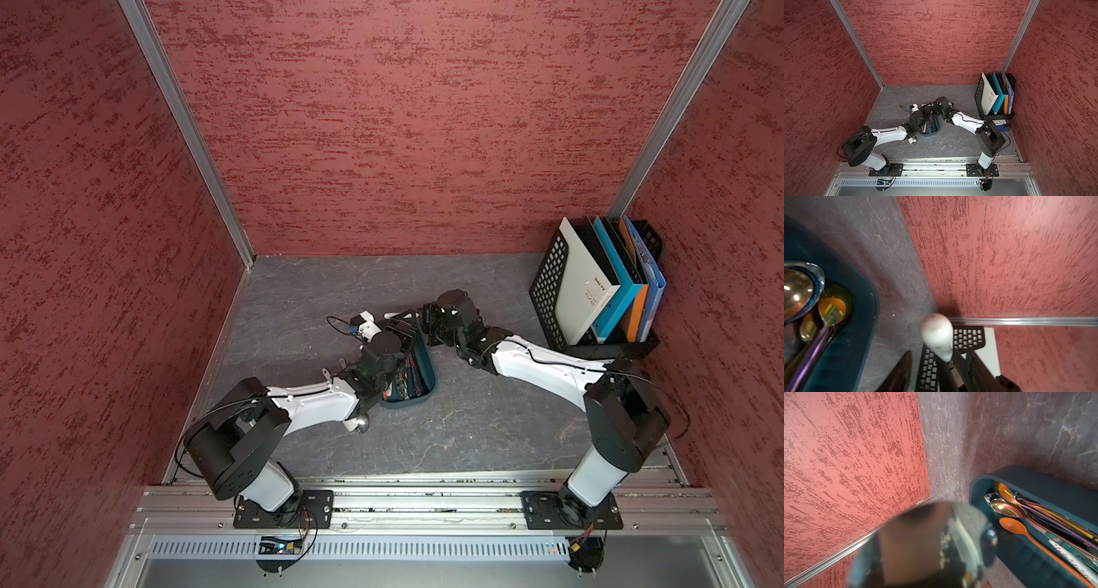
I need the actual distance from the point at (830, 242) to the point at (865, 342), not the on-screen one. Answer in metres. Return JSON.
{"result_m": 0.154}

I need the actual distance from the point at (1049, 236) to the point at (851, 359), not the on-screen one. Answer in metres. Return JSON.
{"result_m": 0.605}

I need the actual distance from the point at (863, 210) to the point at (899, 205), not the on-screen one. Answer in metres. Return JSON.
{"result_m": 0.167}

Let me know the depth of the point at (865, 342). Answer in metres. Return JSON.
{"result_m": 0.156}

